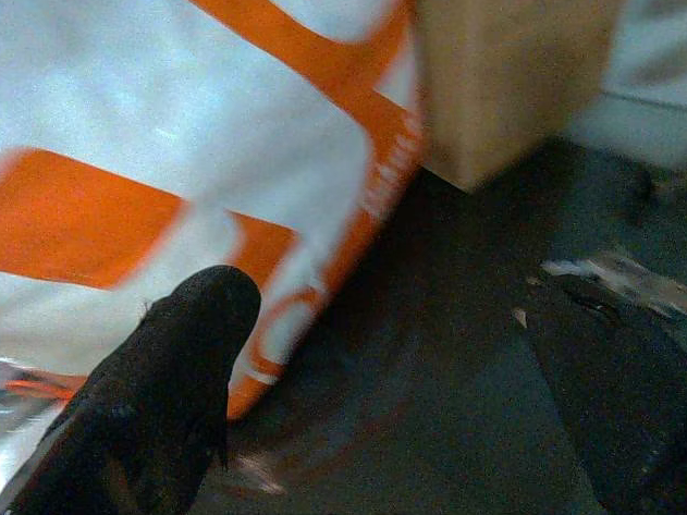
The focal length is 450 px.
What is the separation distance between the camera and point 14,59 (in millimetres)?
124

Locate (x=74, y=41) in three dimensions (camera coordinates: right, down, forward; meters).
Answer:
(-0.079, -0.063, 0.131)

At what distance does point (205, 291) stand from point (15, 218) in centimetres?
9.7

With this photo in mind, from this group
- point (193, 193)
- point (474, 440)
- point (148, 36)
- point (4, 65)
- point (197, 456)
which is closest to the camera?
point (197, 456)

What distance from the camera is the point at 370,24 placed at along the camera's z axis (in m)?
0.20

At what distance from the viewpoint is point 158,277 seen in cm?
17.8

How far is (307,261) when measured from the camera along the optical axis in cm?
23.6

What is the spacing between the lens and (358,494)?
0.23m

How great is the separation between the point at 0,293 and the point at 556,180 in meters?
0.33

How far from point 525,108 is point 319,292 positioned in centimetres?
19.0

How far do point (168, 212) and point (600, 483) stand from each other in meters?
0.16

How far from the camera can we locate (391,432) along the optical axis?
0.789 ft

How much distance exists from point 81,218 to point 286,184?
83mm

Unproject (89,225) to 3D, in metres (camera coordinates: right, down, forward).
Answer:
(-0.088, -0.011, 0.155)

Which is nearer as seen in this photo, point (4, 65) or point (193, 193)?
point (4, 65)

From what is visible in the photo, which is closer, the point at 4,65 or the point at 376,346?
the point at 4,65

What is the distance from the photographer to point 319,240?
236mm

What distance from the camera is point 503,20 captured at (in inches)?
9.39

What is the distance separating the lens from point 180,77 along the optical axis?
156mm

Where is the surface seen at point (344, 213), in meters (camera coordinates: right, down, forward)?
(0.001, -0.024, 0.243)

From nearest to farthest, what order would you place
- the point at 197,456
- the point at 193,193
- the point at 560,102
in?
the point at 197,456 → the point at 193,193 → the point at 560,102

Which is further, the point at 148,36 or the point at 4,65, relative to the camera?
the point at 148,36

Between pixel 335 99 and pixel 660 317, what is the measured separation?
0.21m
